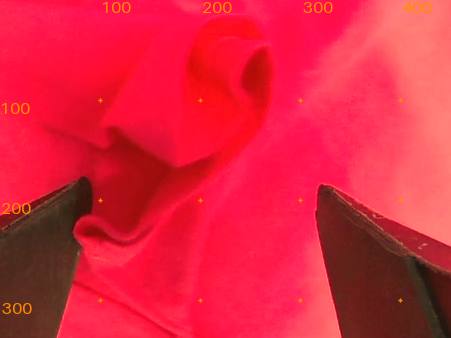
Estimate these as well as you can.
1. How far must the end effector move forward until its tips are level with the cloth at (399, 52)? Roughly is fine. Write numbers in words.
seventy-nine millimetres
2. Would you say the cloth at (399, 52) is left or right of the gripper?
right
